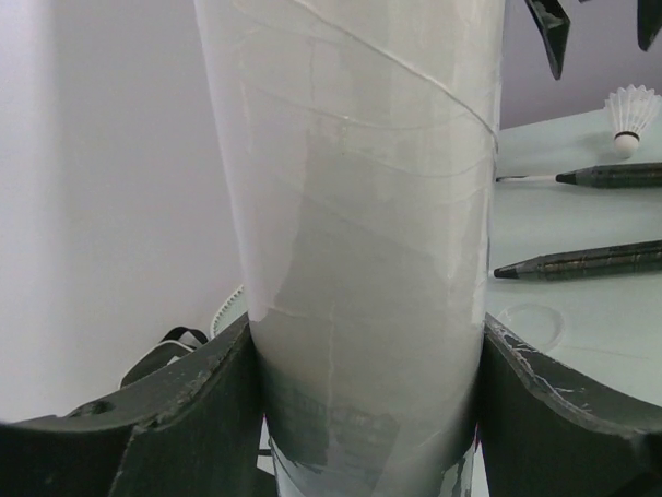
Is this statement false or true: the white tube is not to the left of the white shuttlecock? false
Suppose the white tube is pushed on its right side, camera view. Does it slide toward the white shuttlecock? no
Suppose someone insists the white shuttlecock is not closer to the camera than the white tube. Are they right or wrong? right
